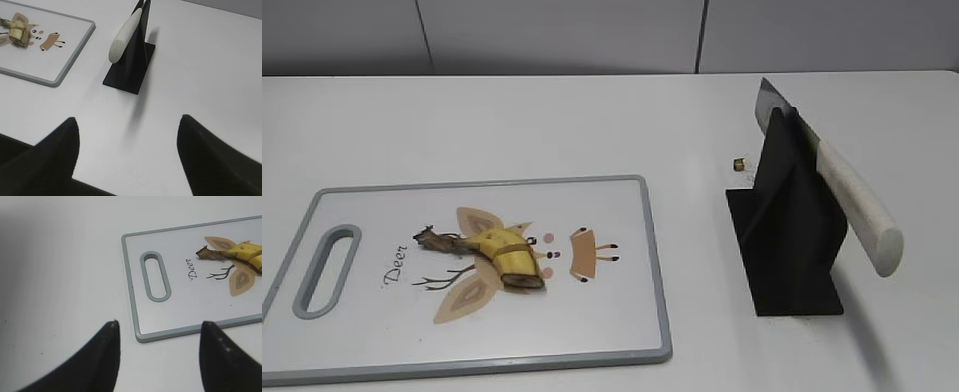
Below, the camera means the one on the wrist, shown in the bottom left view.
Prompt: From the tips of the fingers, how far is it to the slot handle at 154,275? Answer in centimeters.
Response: 31.9 cm

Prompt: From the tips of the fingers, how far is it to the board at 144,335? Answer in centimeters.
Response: 25.2 cm

